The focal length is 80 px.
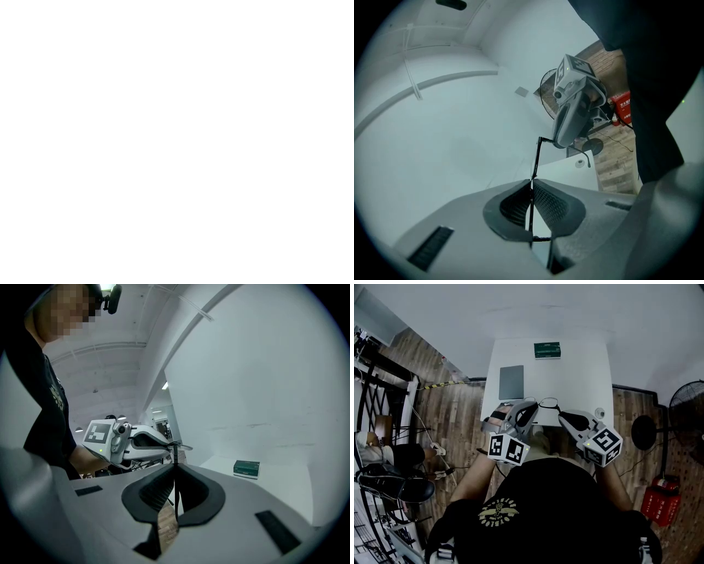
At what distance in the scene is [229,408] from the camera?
56.3 cm

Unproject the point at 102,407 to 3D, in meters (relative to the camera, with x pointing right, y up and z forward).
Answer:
(-4.621, 0.949, 4.117)

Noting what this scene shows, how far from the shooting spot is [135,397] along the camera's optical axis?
482.4cm

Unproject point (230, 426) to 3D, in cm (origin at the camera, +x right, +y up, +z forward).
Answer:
(42.7, -2.7, 58.4)

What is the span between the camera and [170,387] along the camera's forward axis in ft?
4.040

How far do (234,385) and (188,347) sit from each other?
67.5 cm

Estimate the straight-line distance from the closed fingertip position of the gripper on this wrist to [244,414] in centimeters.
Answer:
61.0

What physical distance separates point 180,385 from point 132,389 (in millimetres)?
4117

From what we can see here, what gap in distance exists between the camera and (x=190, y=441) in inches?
43.54

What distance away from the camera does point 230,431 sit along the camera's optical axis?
59.1 centimetres

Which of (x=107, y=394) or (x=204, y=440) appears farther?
(x=107, y=394)

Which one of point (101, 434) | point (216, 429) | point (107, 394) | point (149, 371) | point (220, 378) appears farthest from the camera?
point (107, 394)

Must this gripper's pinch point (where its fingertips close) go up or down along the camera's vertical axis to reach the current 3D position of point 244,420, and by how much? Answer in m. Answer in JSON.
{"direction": "up", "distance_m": 0.071}

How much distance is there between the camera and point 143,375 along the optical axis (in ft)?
7.816

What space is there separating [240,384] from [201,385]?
0.353 m

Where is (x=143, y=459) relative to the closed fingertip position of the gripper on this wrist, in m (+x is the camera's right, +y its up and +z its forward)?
(-0.066, -0.026, 0.058)

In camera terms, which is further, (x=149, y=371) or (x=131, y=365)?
(x=131, y=365)

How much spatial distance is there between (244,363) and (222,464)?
2.546 ft

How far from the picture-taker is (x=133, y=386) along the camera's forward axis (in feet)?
12.483

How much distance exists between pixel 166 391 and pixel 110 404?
3553mm

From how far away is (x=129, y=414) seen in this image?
19.933 ft

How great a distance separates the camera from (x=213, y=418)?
0.716m

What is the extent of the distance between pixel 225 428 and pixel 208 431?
190 mm

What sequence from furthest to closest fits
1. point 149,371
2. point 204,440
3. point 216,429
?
point 149,371
point 204,440
point 216,429

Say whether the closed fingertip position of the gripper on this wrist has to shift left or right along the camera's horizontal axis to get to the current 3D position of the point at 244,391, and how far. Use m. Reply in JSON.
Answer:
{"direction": "right", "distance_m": 0.459}

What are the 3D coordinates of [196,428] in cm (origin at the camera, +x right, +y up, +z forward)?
(23.0, -6.6, 94.9)

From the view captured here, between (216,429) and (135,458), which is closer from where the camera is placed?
(135,458)
